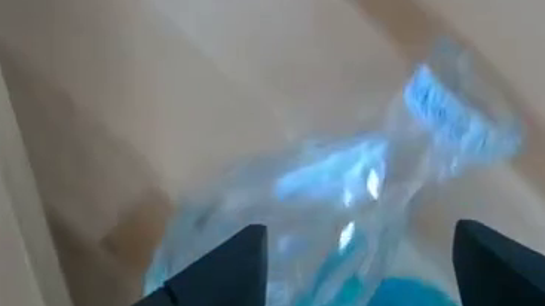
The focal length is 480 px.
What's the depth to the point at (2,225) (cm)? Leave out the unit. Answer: 14
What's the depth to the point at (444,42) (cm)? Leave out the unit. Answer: 14
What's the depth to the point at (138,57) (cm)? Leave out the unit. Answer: 16
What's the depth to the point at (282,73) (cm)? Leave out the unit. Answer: 16
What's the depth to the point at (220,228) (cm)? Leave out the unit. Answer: 17
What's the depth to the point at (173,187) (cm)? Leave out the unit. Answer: 18
